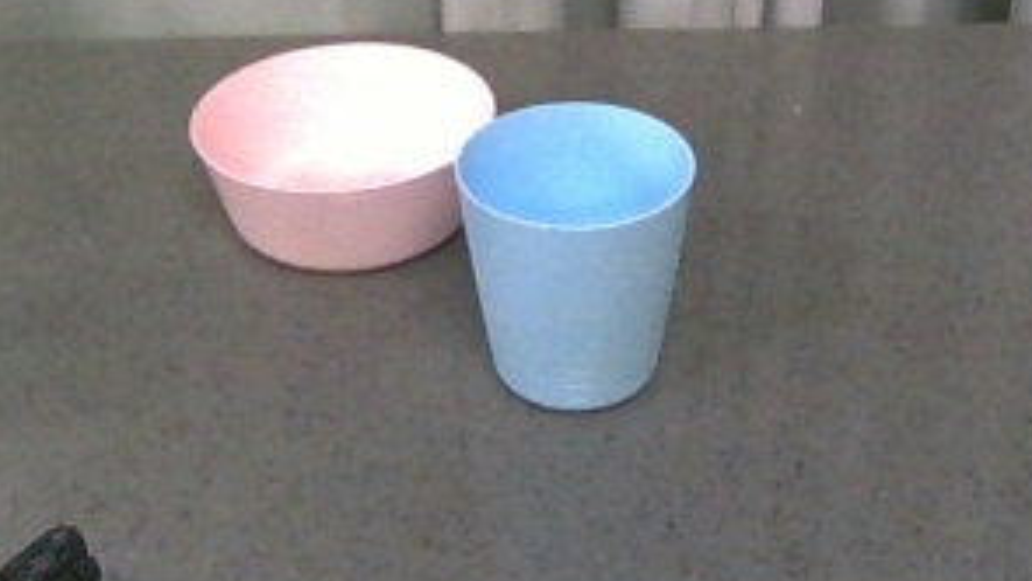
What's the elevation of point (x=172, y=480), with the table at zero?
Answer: 0.0 inches
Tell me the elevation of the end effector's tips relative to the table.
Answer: 9.1 inches
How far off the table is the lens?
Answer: 12.0 inches
